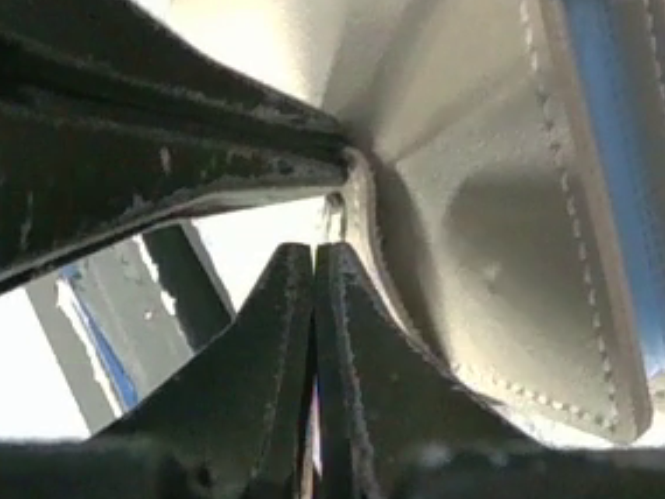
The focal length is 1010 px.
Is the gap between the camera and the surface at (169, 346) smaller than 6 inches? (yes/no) no
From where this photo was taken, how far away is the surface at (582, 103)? 4.9 inches
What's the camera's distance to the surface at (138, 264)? 11.5 inches
